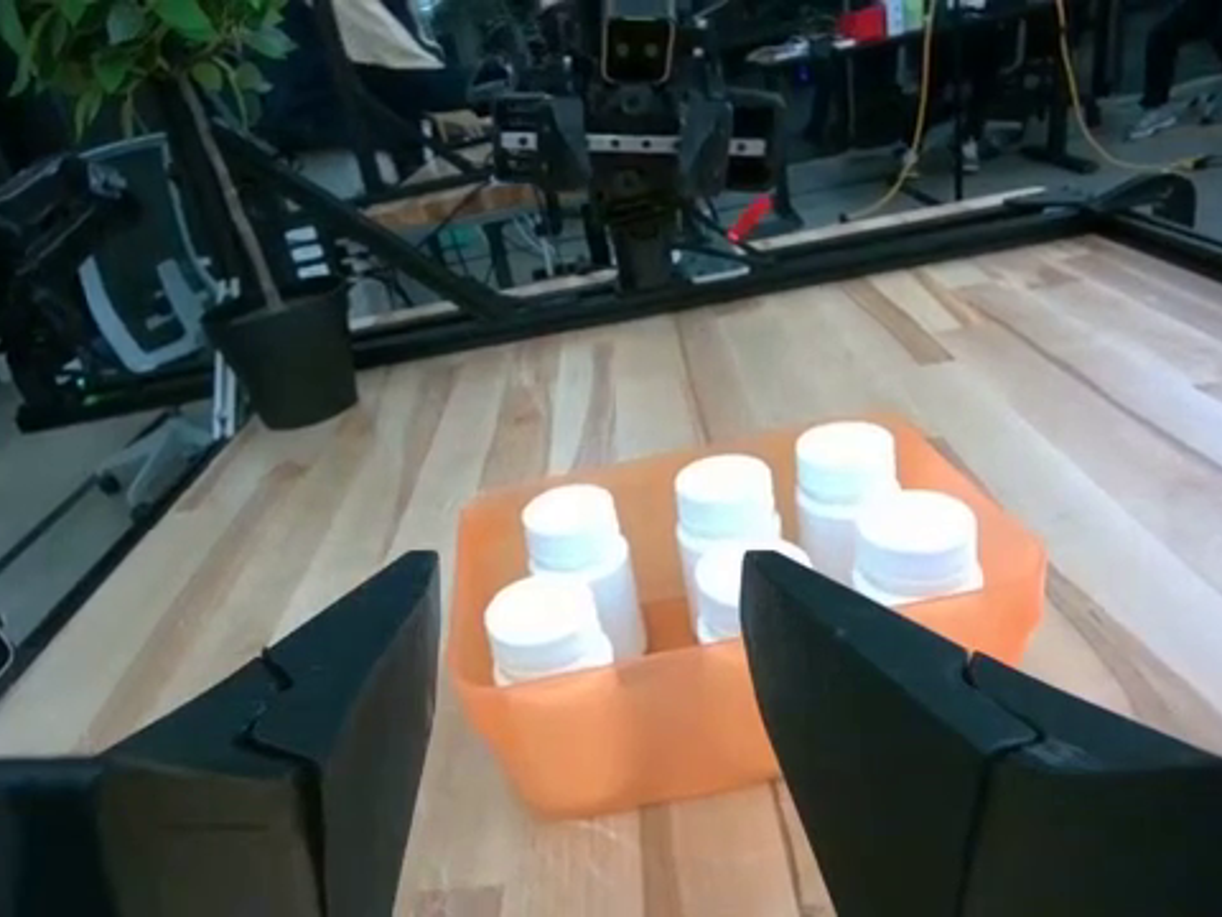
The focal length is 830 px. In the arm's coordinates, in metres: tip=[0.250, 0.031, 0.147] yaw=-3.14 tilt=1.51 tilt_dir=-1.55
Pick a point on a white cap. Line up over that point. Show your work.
White cap: at (843, 449)
Where the gripper would land: below the picture
Offset right in the picture ≈ 0.078 m
Offset up in the picture ≈ 0.164 m
Picture right, in the arm's axes = (cos(yaw), sin(yaw)) = (cos(-3.14), sin(-3.14)) = (-1.000, -0.002)
Picture up, in the arm's axes = (-sin(yaw), cos(yaw)) = (0.002, -1.000)
Move = offset right × picture right + offset up × picture up = 0.078 × (-1.000, -0.002) + 0.164 × (0.002, -1.000) = (-0.078, -0.164) m
Goal = tip + move = (0.250, 0.031) + (-0.078, -0.164) = (0.172, -0.133) m
Length of the move = √((-0.078)² + (-0.164)²) = 0.182 m
Already lined up (within 0.02 m)? 0.182 ≥ 0.02, so no
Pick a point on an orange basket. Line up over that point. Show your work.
Orange basket: at (622, 737)
Where the gripper would land: below the picture
Offset right in the picture ≈ -0.015 m
Offset up in the picture ≈ 0.104 m
Picture right, in the arm's axes = (cos(yaw), sin(yaw)) = (cos(-3.14), sin(-3.14)) = (-1.000, -0.002)
Picture up, in the arm's axes = (-sin(yaw), cos(yaw)) = (0.002, -1.000)
Move = offset right × picture right + offset up × picture up = -0.015 × (-1.000, -0.002) + 0.104 × (0.002, -1.000) = (0.015, -0.104) m
Goal = tip + move = (0.250, 0.031) + (0.015, -0.104) = (0.265, -0.073) m
Length of the move = √(0.015² + (-0.104)²) = 0.105 m
Already lined up (within 0.02 m)? 0.105 ≥ 0.02, so no
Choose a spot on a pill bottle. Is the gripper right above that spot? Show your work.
Pill bottle: at (917, 564)
Where the gripper would land: below the picture
Offset right in the picture ≈ 0.085 m
Offset up in the picture ≈ 0.126 m
Picture right, in the arm's axes = (cos(yaw), sin(yaw)) = (cos(-3.14), sin(-3.14)) = (-1.000, -0.002)
Picture up, in the arm's axes = (-sin(yaw), cos(yaw)) = (0.002, -1.000)
Move = offset right × picture right + offset up × picture up = 0.085 × (-1.000, -0.002) + 0.126 × (0.002, -1.000) = (-0.085, -0.126) m
Goal = tip + move = (0.250, 0.031) + (-0.085, -0.126) = (0.165, -0.095) m
Length of the move = √((-0.085)² + (-0.126)²) = 0.152 m
Lined up (within 0.02 m)? 0.152 ≥ 0.02, so no
